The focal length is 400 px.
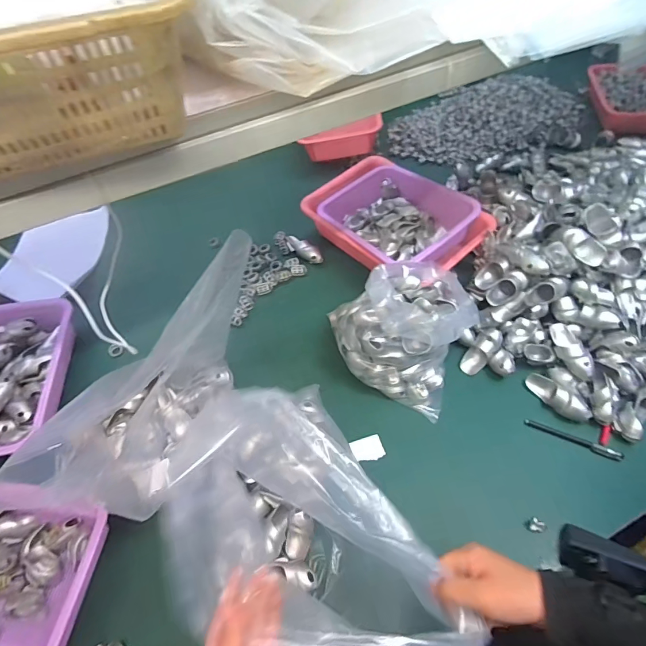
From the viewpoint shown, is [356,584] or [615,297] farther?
[615,297]

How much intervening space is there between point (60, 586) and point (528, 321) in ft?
2.751

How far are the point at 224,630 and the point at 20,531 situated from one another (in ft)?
1.495

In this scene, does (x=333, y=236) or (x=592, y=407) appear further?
(x=333, y=236)

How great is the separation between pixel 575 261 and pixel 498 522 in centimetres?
47.1

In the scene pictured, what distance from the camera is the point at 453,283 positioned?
2.300 feet

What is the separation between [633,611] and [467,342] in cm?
46.1

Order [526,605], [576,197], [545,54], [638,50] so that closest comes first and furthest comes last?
[526,605] → [545,54] → [638,50] → [576,197]

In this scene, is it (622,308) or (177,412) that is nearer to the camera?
(177,412)

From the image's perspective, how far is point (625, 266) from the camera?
659 millimetres

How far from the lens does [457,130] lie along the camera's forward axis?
3.521 feet

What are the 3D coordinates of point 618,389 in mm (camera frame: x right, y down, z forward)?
(485, 110, 653)

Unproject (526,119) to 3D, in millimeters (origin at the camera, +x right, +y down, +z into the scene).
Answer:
(542, -540, 1059)

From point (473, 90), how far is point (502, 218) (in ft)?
1.760

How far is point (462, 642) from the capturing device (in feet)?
1.052

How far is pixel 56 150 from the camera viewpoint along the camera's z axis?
30.7cm

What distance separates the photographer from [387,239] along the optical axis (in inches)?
32.55

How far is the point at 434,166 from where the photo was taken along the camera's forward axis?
1053mm

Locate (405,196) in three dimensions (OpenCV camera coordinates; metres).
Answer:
(0.185, -0.284, 0.891)

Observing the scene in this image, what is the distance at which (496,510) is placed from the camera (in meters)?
0.691

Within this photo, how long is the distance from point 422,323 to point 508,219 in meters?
0.359

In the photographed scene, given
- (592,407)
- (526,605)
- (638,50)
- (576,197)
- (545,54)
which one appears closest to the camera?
(526,605)

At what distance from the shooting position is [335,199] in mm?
902
